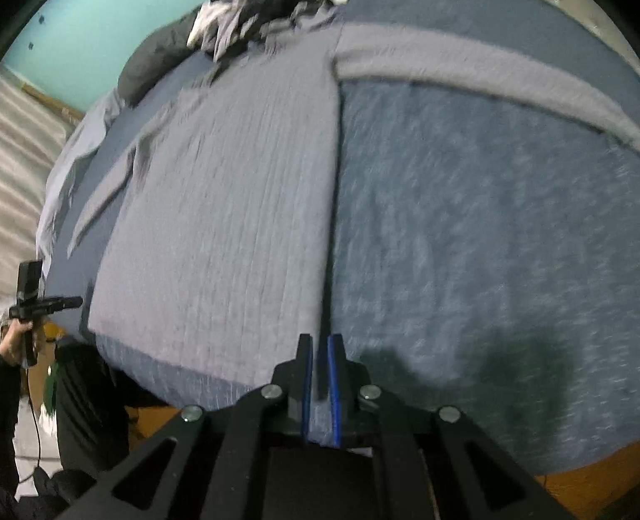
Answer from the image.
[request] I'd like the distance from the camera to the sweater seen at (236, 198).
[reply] approx. 10.4 in
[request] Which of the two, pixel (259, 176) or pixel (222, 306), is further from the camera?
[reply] pixel (259, 176)
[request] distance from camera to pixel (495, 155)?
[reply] approx. 6.6 in
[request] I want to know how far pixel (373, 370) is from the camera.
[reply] approx. 6.1 in
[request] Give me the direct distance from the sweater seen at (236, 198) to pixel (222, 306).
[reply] approx. 4.7 in
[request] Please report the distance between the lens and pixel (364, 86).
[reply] approx. 10.3 in
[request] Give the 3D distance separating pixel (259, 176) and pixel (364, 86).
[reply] approx. 6.8 in
